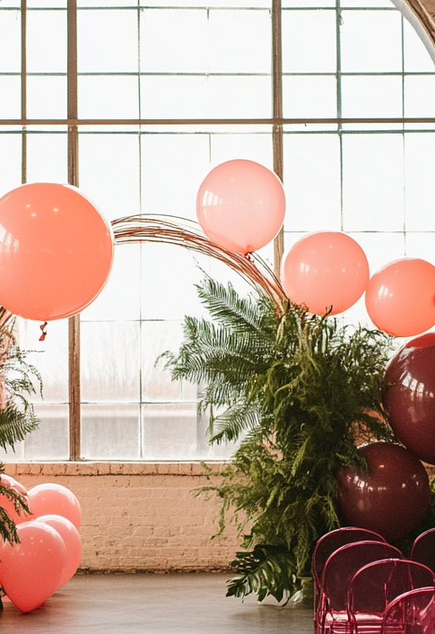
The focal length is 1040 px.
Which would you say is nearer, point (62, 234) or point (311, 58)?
point (62, 234)

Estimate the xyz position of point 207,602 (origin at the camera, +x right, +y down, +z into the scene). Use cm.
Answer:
(-8, 217, 788)

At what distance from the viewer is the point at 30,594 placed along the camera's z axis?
710cm

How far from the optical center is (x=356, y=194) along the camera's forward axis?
9820 mm

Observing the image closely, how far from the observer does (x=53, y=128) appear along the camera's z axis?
9637 millimetres

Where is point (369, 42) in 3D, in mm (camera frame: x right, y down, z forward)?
(1411, -2567, 9941)

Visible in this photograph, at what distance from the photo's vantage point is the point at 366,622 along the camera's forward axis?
4.91m

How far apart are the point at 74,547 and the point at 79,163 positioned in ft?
12.6

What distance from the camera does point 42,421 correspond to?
30.8 feet

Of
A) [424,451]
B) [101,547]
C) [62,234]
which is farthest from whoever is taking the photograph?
[101,547]

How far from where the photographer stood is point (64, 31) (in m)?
9.72

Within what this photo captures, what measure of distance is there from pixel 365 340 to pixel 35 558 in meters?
2.73

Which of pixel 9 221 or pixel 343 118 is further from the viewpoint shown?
pixel 343 118

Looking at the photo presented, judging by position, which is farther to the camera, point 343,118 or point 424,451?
point 343,118

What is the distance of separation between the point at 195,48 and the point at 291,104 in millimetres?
1039

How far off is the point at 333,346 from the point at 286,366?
372mm

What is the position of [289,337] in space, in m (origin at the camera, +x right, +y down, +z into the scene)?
(0.51, 0.15, 7.49)

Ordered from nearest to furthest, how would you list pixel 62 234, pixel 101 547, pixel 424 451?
1. pixel 62 234
2. pixel 424 451
3. pixel 101 547

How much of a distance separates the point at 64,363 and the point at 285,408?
9.82ft

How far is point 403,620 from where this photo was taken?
14.3 ft

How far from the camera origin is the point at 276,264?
960 centimetres

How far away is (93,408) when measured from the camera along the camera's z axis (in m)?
9.46

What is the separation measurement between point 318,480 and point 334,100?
4.18 metres
